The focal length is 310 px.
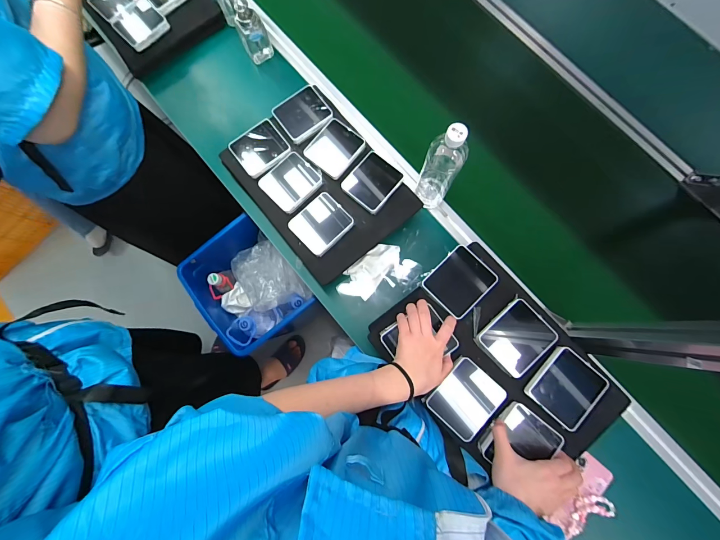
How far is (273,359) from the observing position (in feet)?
4.432

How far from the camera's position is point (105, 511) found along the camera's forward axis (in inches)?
6.40

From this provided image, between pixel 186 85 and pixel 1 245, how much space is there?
141.6cm

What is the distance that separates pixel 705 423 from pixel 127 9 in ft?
5.249

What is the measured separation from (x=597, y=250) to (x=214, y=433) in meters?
1.272

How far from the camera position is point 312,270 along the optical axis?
605 millimetres

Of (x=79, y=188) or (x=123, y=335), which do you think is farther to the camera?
(x=79, y=188)

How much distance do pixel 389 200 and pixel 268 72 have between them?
48.9cm

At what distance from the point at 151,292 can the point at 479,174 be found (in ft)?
5.858

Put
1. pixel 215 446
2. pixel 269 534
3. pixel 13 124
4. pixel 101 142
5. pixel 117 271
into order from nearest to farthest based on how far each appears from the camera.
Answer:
pixel 269 534 → pixel 215 446 → pixel 13 124 → pixel 101 142 → pixel 117 271

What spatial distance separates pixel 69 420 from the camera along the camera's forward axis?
37.7cm

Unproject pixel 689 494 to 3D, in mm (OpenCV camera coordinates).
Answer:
(601, 410, 570)

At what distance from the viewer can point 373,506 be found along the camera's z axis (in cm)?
17.9

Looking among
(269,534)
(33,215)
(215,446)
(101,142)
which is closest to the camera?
(269,534)

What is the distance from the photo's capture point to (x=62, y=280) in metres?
1.611

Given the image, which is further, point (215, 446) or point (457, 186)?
point (457, 186)

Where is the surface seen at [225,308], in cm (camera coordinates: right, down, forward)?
(-39.5, 11.3, 91.4)

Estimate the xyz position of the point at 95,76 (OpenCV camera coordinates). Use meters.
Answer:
(-0.467, -0.341, 0.552)

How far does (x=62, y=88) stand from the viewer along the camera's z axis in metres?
0.447

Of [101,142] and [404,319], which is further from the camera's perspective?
[101,142]

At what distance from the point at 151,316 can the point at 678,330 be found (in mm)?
2136

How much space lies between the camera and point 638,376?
30.32 inches

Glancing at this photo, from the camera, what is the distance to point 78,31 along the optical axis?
18.89 inches
